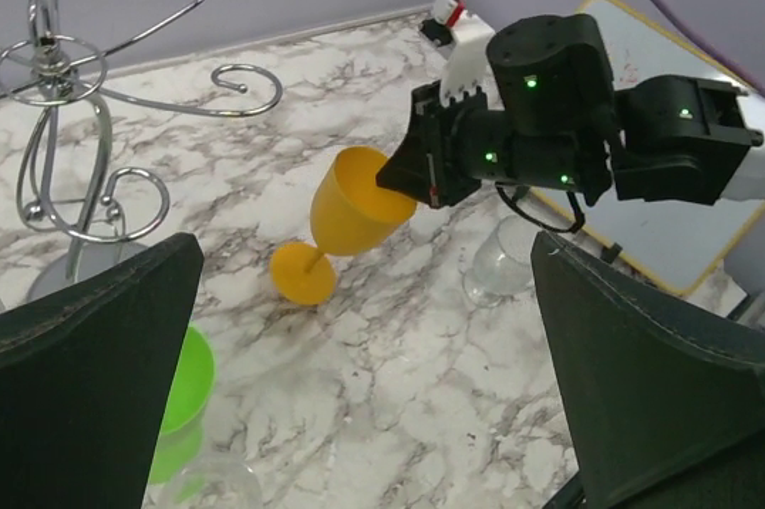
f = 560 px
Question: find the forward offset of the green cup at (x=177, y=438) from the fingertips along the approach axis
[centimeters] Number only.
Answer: 2.2

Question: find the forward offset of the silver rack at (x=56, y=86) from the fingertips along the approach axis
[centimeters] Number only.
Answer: 15.7

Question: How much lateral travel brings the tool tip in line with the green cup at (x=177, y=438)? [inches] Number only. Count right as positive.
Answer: -5.4

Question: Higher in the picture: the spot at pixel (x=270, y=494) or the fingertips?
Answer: the fingertips

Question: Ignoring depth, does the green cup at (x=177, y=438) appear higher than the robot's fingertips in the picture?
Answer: no

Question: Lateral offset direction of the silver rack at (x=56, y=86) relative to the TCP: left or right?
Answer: left

